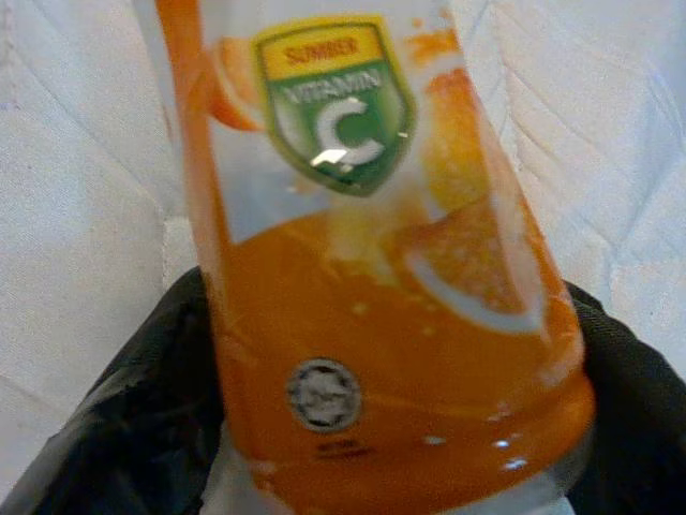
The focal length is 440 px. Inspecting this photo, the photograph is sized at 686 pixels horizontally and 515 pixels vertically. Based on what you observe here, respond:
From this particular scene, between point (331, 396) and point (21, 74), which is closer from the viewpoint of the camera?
point (331, 396)

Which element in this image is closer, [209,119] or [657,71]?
[209,119]

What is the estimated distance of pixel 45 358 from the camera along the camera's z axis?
0.264 feet

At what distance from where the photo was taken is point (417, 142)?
0.207 feet

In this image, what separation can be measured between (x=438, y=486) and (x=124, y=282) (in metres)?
0.069

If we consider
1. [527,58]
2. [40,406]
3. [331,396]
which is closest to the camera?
[331,396]

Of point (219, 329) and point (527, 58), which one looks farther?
point (527, 58)

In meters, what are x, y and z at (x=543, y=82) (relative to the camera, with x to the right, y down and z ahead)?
(0.056, -0.048, 0.121)

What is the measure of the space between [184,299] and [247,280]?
16mm

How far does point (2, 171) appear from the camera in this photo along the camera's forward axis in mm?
83

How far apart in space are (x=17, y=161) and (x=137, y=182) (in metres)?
0.021

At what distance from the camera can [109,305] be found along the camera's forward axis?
86 mm

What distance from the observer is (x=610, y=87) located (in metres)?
0.127

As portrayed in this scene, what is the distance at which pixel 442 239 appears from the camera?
2.39 inches

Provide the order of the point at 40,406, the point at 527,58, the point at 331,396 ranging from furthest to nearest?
the point at 527,58, the point at 40,406, the point at 331,396

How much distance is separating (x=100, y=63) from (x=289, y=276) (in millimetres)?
68

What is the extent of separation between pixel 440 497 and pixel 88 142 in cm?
9.0

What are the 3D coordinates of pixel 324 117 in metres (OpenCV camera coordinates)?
(-0.003, -0.020, 0.062)

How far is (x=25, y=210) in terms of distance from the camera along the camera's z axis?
8.3 cm

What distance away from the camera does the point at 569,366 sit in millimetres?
62

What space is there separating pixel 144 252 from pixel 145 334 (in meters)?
0.029

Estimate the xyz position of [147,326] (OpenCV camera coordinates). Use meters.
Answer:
(-0.031, 0.012, 0.069)

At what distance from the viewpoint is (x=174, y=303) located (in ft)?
0.234
